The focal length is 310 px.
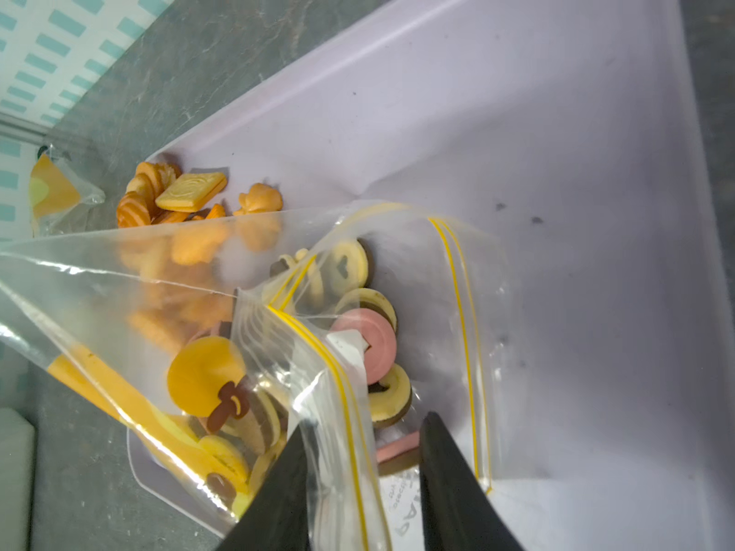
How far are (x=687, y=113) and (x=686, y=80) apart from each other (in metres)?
0.011

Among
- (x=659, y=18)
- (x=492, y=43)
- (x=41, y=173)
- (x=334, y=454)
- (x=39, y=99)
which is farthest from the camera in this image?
(x=39, y=99)

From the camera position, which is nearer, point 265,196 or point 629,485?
point 629,485

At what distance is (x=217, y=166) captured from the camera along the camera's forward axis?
0.246 metres

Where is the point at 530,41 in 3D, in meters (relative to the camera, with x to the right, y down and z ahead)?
(0.068, -0.091, 0.126)

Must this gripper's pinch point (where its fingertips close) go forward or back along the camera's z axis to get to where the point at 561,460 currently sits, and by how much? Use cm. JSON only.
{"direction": "forward", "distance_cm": 2.0}

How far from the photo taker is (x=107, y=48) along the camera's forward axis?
16.51 inches

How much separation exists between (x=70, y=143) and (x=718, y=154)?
706 millimetres

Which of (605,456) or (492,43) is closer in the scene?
(605,456)

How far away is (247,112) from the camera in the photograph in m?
0.225

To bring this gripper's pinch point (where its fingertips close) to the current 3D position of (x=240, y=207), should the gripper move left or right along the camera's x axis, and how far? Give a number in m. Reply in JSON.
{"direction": "left", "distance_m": 0.093}

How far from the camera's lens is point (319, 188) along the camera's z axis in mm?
186

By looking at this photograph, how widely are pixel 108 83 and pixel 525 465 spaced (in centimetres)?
57.0

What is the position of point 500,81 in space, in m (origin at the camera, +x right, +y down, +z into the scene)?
(0.058, -0.079, 0.132)

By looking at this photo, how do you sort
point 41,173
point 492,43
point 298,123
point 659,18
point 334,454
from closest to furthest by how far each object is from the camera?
point 334,454 → point 659,18 → point 492,43 → point 298,123 → point 41,173

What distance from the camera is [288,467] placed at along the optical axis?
0.074 m

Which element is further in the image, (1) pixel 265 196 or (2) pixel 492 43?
(1) pixel 265 196

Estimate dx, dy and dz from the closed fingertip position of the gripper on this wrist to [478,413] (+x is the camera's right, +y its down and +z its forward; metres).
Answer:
(0.047, 0.006, 0.035)

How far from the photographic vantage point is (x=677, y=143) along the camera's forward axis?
0.335ft

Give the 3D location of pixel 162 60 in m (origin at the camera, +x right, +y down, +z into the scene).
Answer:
(-0.214, -0.210, 0.314)

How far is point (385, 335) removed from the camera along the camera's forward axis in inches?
5.19

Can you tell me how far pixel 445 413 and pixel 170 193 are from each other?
0.243 meters

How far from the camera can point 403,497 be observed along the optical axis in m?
0.150

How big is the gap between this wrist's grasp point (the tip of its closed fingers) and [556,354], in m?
0.077

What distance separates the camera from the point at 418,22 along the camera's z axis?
0.154 meters

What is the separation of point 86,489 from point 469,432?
0.477 m

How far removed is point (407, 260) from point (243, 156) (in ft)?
0.512
